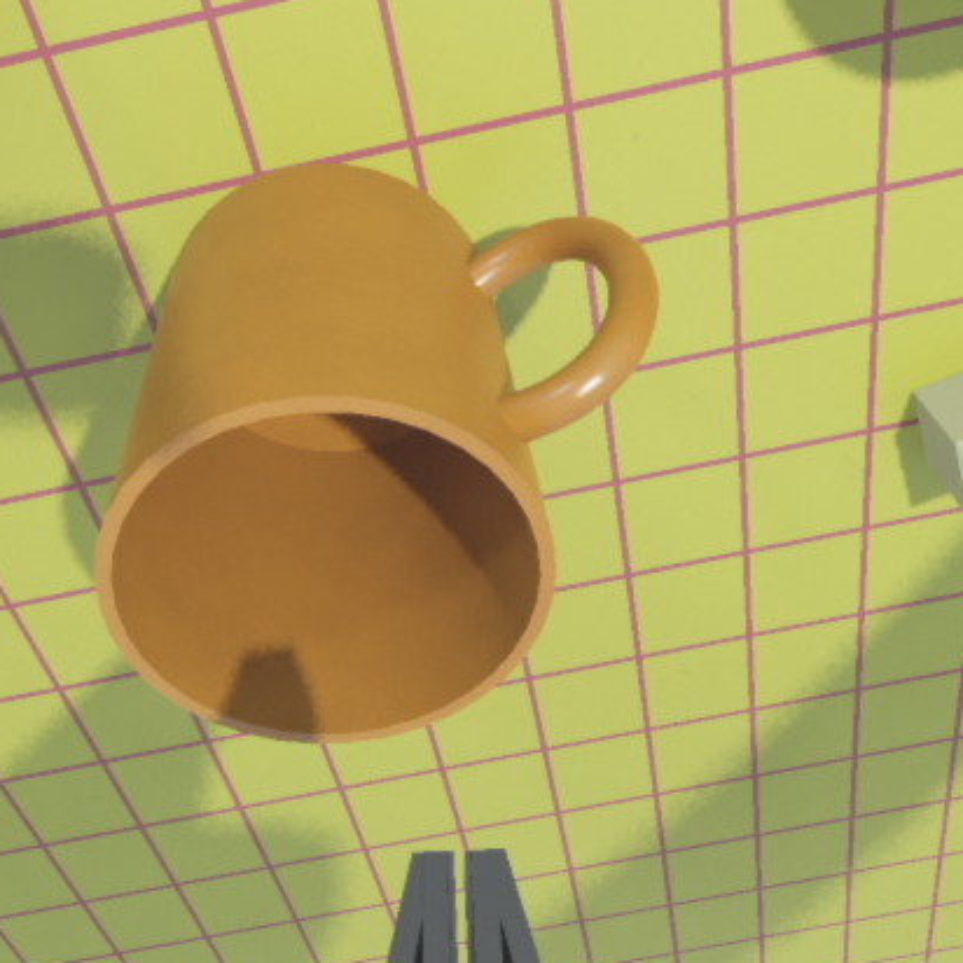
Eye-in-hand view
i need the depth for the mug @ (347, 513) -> approx. 28.8 cm
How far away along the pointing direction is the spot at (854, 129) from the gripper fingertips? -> approx. 19.4 cm
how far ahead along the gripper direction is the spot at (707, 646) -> approx. 19.0 cm
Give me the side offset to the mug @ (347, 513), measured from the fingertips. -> left: 2.4 cm
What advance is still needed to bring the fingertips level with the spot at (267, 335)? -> approx. 10.1 cm
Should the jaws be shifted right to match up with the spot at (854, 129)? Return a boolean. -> true
